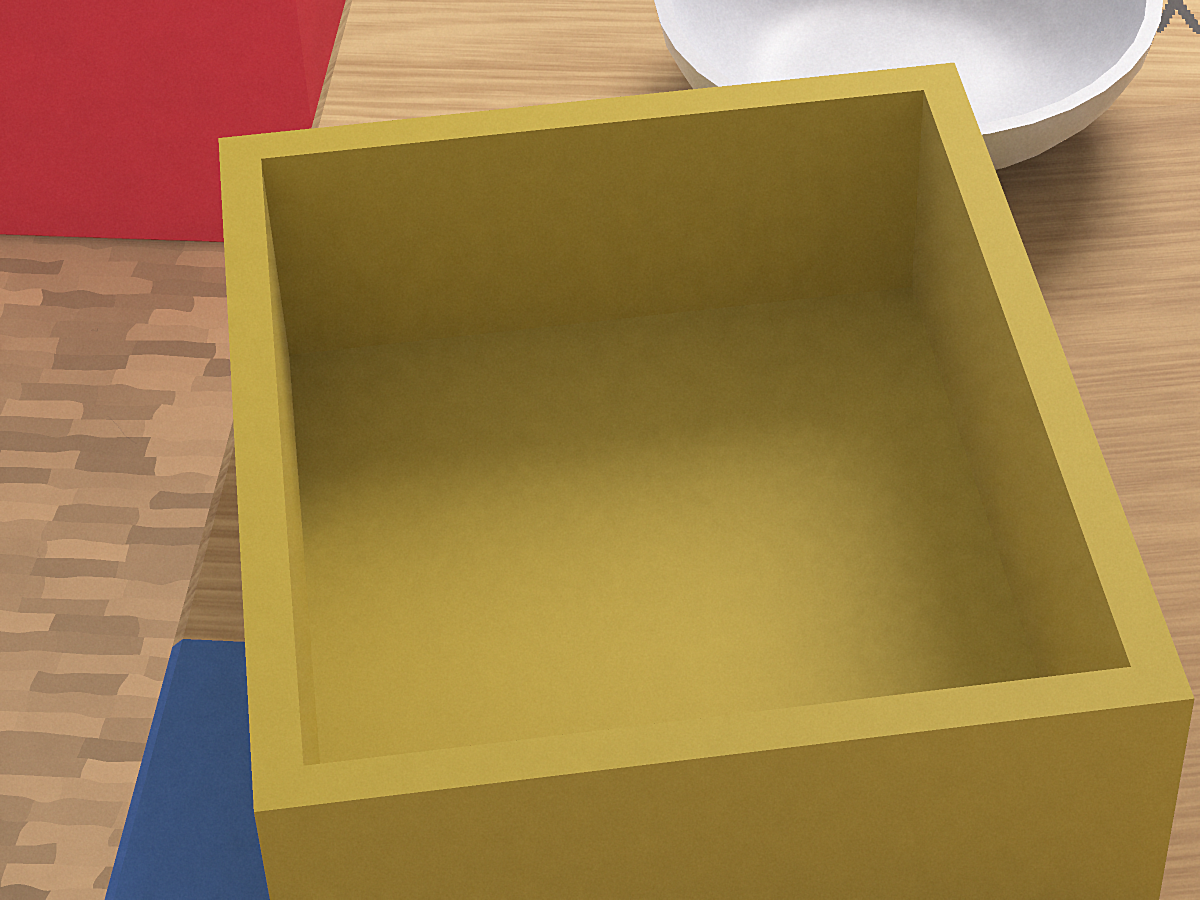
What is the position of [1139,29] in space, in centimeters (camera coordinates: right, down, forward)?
(10.0, -7.8, 52.2)

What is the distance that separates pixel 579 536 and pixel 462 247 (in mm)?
58

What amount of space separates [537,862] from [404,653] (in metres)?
0.071

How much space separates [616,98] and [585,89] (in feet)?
0.268

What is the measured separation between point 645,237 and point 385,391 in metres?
0.052

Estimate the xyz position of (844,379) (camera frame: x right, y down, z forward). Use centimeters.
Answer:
(4.2, -1.2, 48.3)

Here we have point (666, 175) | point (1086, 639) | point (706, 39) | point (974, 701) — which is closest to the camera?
point (974, 701)

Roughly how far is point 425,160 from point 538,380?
45 millimetres

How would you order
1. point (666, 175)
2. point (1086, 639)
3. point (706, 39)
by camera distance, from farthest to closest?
point (706, 39) > point (666, 175) > point (1086, 639)

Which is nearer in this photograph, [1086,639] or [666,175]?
[1086,639]

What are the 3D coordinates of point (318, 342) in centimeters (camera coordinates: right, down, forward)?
(-4.9, -1.9, 49.1)

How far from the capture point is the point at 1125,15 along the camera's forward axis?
53.4 cm

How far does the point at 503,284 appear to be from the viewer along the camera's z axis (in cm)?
48.8

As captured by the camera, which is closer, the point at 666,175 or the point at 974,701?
the point at 974,701

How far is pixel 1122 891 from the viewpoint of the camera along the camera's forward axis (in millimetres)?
400

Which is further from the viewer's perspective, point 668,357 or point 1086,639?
point 668,357

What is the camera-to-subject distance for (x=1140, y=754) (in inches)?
14.91

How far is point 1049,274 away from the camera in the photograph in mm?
506

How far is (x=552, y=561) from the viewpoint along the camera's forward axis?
0.454 metres

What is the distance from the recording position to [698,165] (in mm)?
475

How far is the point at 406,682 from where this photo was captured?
436 millimetres

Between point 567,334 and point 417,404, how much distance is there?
3.1 cm

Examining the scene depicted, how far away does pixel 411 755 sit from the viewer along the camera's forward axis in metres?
0.369
